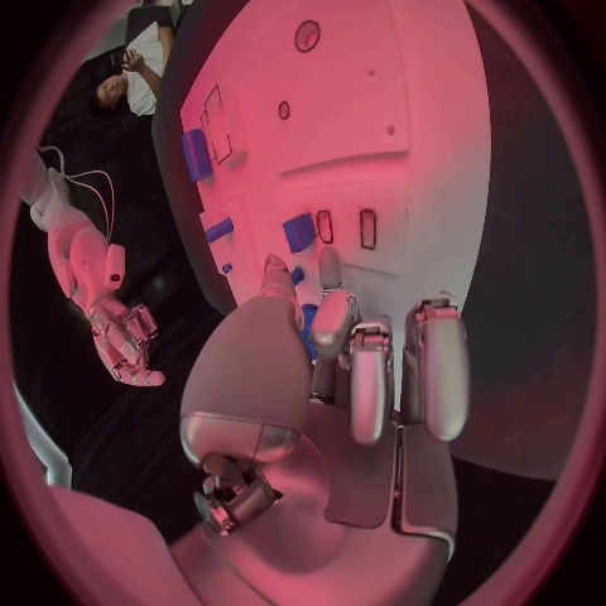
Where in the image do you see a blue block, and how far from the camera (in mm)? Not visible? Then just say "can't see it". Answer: (299, 232), 134 millimetres
